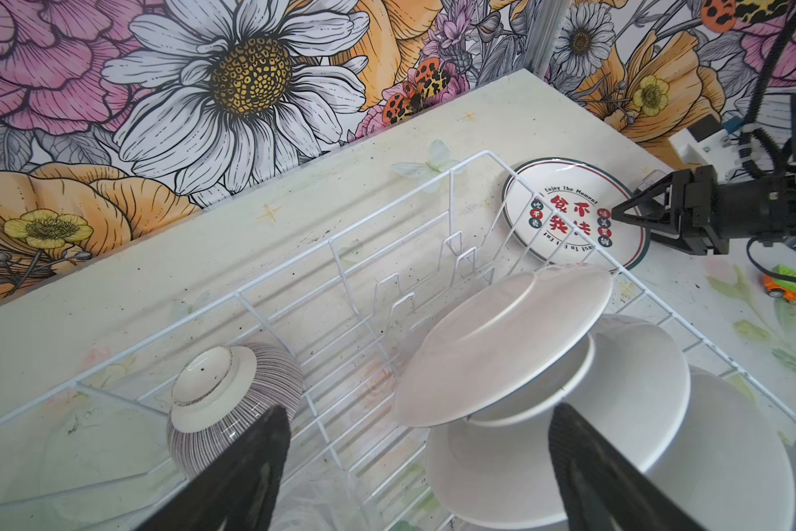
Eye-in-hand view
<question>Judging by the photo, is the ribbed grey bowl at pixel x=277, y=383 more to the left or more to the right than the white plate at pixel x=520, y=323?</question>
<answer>left</answer>
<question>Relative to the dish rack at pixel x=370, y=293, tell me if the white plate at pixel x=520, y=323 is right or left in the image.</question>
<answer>right</answer>
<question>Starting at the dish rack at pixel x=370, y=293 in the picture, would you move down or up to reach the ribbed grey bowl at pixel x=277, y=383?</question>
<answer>down</answer>
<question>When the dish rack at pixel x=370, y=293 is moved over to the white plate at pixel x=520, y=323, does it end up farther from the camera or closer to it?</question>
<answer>closer</answer>
